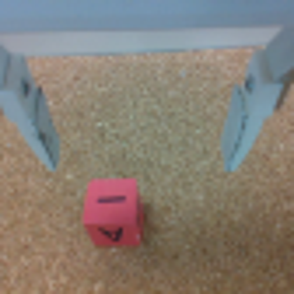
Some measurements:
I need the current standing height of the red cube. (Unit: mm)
36 mm
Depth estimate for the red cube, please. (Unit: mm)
242 mm
